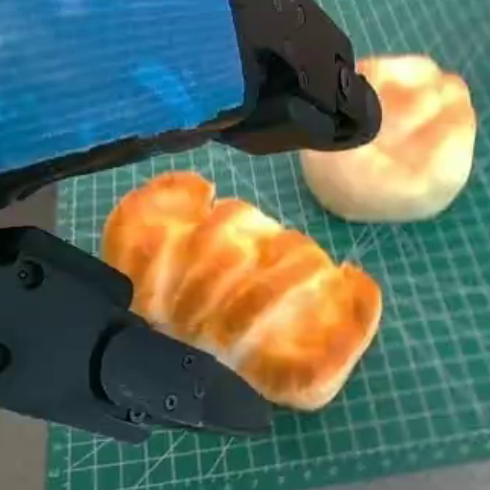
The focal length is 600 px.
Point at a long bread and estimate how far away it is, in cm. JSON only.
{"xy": [238, 286], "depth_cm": 18.6}
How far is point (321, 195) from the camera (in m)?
0.261
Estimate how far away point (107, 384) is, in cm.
9.2
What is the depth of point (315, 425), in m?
0.219
